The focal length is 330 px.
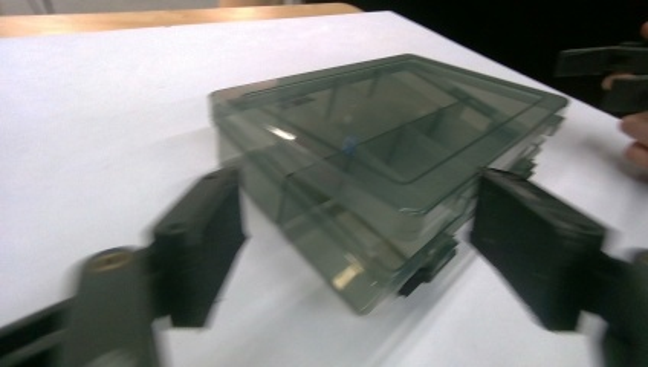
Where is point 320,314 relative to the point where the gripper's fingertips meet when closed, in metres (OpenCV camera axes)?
(-0.012, 0.058, 0.041)

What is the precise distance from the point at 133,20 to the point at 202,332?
39.0 centimetres

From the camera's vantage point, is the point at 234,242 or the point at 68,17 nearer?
the point at 234,242

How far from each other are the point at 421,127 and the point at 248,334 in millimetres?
170

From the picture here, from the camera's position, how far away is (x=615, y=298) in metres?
0.061

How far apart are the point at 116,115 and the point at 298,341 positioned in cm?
19.0

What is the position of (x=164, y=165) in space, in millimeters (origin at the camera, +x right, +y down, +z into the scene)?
(-96, -11, 199)

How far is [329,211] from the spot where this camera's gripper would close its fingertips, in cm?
3.5

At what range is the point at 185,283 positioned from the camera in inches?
2.74

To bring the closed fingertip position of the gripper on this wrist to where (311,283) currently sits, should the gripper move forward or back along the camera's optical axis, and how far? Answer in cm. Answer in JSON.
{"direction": "forward", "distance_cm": 5.2}

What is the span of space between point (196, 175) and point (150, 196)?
29 millimetres

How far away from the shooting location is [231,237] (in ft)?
0.296

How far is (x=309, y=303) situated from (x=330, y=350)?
0.075 ft

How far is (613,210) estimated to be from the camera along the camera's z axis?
0.899ft

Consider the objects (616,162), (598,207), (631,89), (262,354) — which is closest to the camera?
(262,354)

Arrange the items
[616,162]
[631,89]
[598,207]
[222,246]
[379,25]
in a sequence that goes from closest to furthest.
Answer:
[222,246], [631,89], [598,207], [616,162], [379,25]

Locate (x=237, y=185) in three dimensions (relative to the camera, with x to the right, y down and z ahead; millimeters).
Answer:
(-25, 1, 95)

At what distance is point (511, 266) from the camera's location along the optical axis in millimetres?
82

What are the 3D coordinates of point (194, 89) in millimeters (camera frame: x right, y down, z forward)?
(-104, -76, 266)

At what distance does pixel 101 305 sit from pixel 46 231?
134 millimetres

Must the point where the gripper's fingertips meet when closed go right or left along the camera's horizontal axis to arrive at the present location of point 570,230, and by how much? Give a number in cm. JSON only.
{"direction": "right", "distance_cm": 4.0}

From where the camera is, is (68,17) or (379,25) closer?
(68,17)

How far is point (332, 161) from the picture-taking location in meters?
0.173

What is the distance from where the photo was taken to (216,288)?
0.264 ft

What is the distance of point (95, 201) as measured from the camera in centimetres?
17.1

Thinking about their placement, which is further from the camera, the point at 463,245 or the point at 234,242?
the point at 463,245

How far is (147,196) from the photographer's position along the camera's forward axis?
0.180 meters
